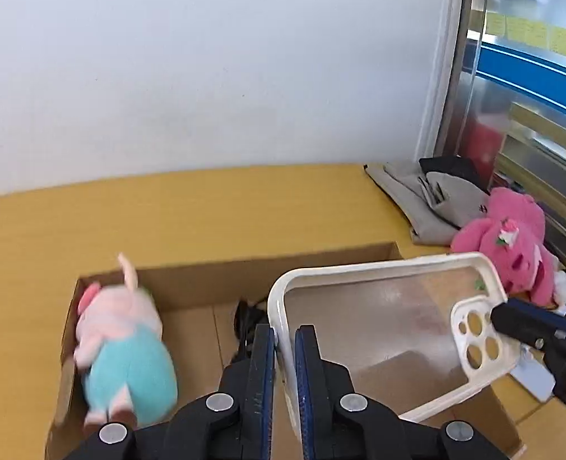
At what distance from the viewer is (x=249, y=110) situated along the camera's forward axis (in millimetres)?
829

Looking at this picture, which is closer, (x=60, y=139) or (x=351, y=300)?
(x=351, y=300)

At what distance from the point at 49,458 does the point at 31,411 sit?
0.143m

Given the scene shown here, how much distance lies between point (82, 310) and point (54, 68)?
2.054 ft

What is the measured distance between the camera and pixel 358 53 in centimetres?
81.1

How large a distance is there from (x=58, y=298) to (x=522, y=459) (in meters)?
0.707

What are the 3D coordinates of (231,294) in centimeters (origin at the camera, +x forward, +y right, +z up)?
(46.6, -7.1, -8.8)

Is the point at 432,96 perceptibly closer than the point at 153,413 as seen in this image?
No

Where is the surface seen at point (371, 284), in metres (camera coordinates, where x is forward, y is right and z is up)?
(0.149, 0.039, -0.024)

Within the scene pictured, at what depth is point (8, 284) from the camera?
1.498 feet

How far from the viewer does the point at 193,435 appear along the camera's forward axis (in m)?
0.062

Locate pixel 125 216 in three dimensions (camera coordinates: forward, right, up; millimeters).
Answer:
(660, -325, 29)

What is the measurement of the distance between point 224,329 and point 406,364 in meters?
0.334

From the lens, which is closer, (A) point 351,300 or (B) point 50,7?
(A) point 351,300

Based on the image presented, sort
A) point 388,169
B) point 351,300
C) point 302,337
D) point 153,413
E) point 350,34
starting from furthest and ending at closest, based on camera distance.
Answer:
point 388,169, point 350,34, point 153,413, point 351,300, point 302,337

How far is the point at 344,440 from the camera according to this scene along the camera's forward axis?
6.6 cm

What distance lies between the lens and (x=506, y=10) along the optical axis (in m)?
0.683

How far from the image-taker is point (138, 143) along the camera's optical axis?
30.95 inches

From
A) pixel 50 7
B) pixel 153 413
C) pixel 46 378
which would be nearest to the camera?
pixel 153 413

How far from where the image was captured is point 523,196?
0.621 m

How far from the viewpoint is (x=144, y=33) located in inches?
25.28

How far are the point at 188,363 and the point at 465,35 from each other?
1096mm

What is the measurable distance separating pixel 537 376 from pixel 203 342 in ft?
1.632
